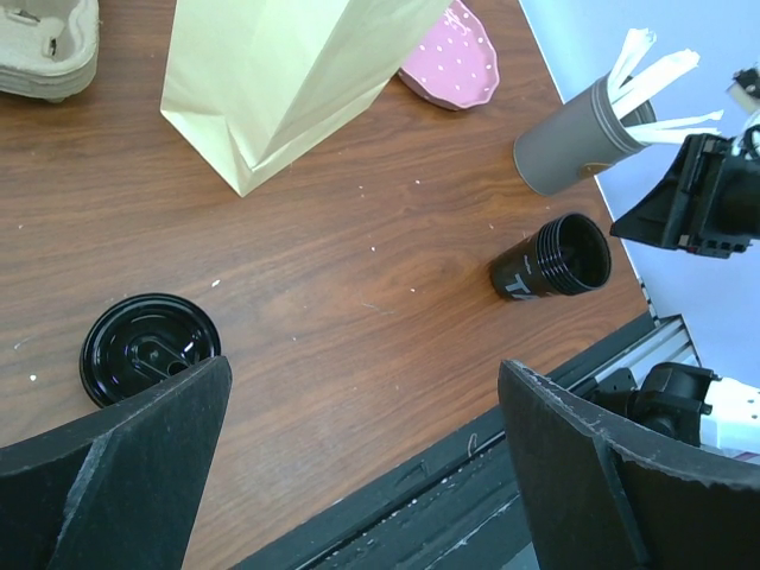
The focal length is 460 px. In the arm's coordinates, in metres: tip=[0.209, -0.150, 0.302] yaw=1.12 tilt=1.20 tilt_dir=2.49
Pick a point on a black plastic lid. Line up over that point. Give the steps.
Black plastic lid: pixel (151, 335)
Where the gripper would land: (211, 409)
Error right in the picture ≈ -0.055 m
Error up in the picture ≈ 0.049 m
Picture right, in the arm's axes = (cos(yaw), sin(yaw)) = (cos(1.12), sin(1.12)) = (0.436, 0.900)
Picture up, in the arm's axes = (-sin(yaw), cos(yaw)) = (-0.900, 0.436)
Move = error right × picture right + error up × picture up = -0.055 × (0.436, 0.900) + 0.049 × (-0.900, 0.436) = (-0.068, -0.028) m
Goal = tip + move = (0.209, -0.150) + (-0.068, -0.028) = (0.141, -0.178) m
Length of the move = √((-0.068)² + (-0.028)²) = 0.074 m
Lined up before the move (within 0.02 m)? 0.074 ≥ 0.02, so no
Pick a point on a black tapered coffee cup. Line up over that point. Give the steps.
Black tapered coffee cup: pixel (548, 270)
Where the gripper would land: (211, 409)
Error right in the picture ≈ 0.322 m
Error up in the picture ≈ 0.156 m
Picture right, in the arm's axes = (cos(yaw), sin(yaw)) = (cos(1.12), sin(1.12)) = (0.436, 0.900)
Picture up, in the arm's axes = (-sin(yaw), cos(yaw)) = (-0.900, 0.436)
Move = error right × picture right + error up × picture up = 0.322 × (0.436, 0.900) + 0.156 × (-0.900, 0.436) = (0.000, 0.358) m
Goal = tip + move = (0.209, -0.150) + (0.000, 0.358) = (0.209, 0.208) m
Length of the move = √(0.000² + 0.358²) = 0.358 m
Lined up before the move (within 0.02 m)? 0.358 ≥ 0.02, so no
